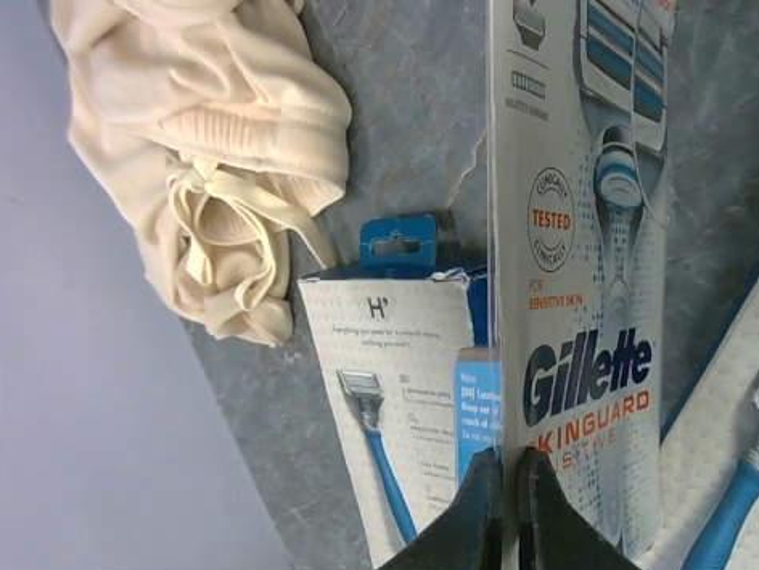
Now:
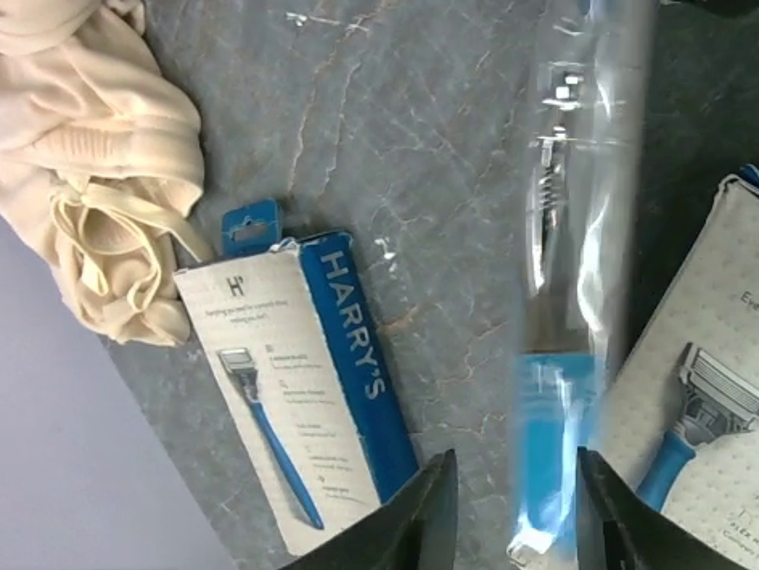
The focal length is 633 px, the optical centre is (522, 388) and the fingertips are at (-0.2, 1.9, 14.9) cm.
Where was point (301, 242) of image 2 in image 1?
[471, 274]
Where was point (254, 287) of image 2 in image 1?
[401, 313]
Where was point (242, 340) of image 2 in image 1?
[371, 364]
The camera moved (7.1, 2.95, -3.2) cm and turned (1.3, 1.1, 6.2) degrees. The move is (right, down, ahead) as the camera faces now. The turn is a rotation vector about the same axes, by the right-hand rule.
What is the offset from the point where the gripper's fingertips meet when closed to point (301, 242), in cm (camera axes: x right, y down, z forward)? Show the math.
In image 1: (471, 274)
Lens distortion: small
With the camera's turn undone = (471, 274) rotated by (-1.3, -1.1, -6.2) degrees = (448, 295)
Disparity in x = 448 − 301 = 147 px
Pixels from centre = 448 − 522 = -74 px
Depth = (focal length × move right − pixels from centre × move ahead) / disparity = (633 × 7.1 − (-74) × (-3.2)) / 147 = (4494.3 − 236.8) / 147 = 4257.5 / 147 = 29.0 cm
Right of the camera = (x − centre x) × depth / focal length = (301 − 522) × 29.0 / 633 = -10.1 cm
Down from the camera = (y − centre y) × depth / focal length = (242 − 388) × 29.0 / 633 = -6.7 cm
From the fingertips = (right, down, depth) − fingertips = (-10.1, -6.7, 29.0) − (-0.2, 1.9, 14.9) = (-9.9, -8.6, 14.1) cm
Between the fingers? no
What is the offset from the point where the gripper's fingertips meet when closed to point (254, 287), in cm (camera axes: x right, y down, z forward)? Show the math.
In image 1: (401, 313)
Lens distortion: small
With the camera's turn undone = (401, 313) rotated by (-1.3, -1.1, -6.2) degrees = (382, 341)
Disparity in x = 382 − 254 = 128 px
Pixels from centre = 382 − 522 = -140 px
Depth = (focal length × move right − pixels from centre × move ahead) / disparity = (633 × 7.1 − (-140) × (-3.2)) / 128 = (4494.3 − 448) / 128 = 4046.3 / 128 = 31.6 cm
Right of the camera = (x − centre x) × depth / focal length = (254 − 522) × 31.6 / 633 = -13.4 cm
Down from the camera = (y − centre y) × depth / focal length = (287 − 388) × 31.6 / 633 = -5.0 cm
From the fingertips = (right, down, depth) − fingertips = (-13.4, -5.0, 31.6) − (-0.2, 1.9, 14.9) = (-13.2, -6.9, 16.7) cm
Between the fingers? no
